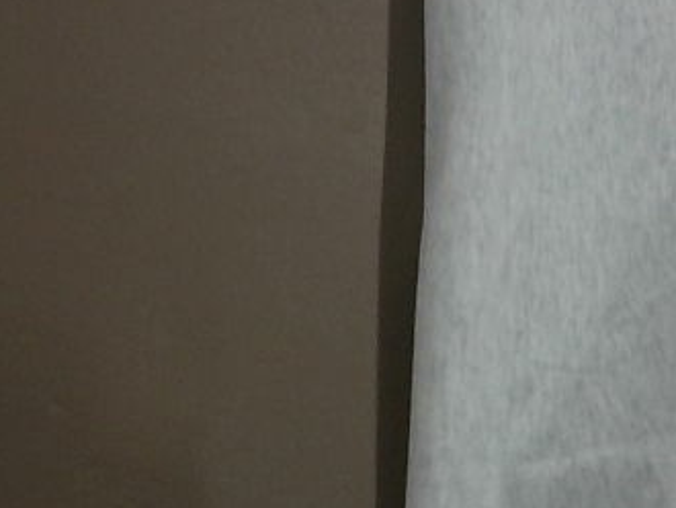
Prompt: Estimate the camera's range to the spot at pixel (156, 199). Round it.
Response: 23 centimeters

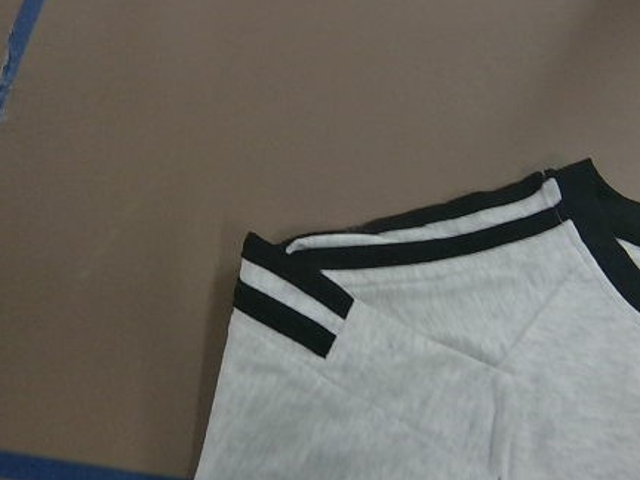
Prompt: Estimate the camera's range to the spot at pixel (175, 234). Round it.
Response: 33 centimeters

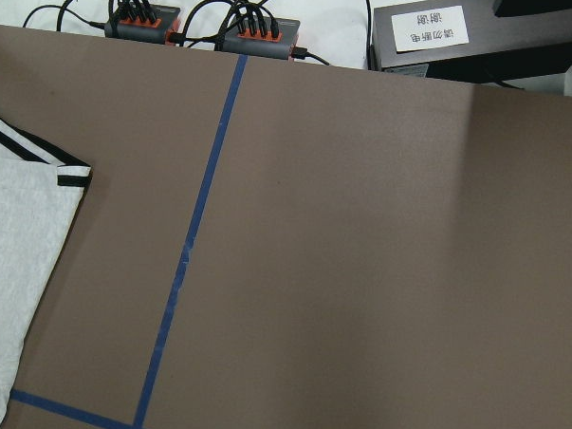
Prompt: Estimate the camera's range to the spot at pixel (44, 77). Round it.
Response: 52 centimeters

